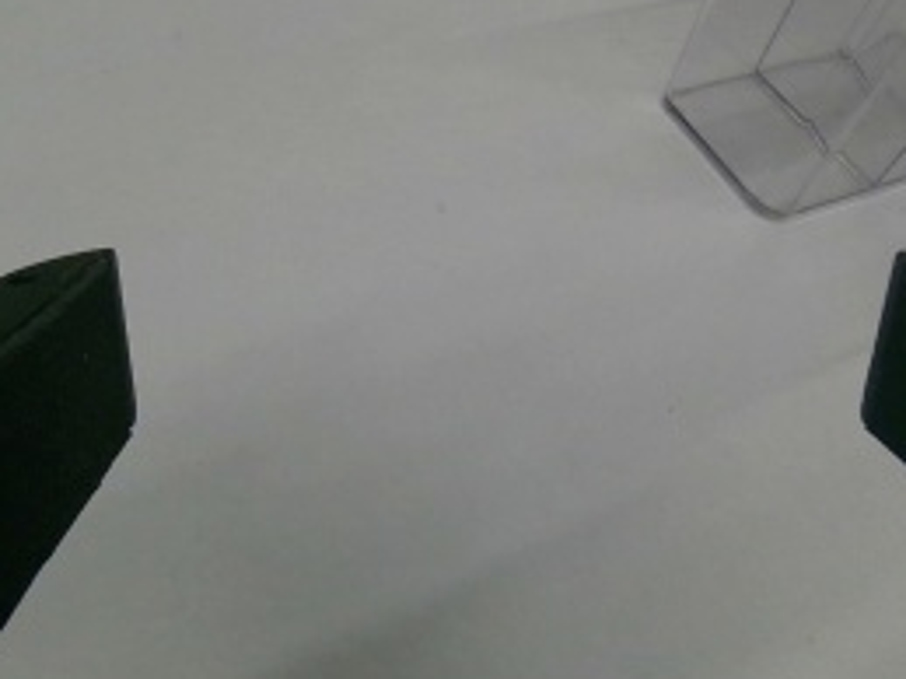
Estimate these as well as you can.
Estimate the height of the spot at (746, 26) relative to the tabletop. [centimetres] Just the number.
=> 4
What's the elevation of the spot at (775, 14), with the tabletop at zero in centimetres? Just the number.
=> 5
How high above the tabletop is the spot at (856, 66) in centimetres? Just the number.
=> 5
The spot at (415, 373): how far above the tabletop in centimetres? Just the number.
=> 0
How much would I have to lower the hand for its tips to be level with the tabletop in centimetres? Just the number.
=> 6
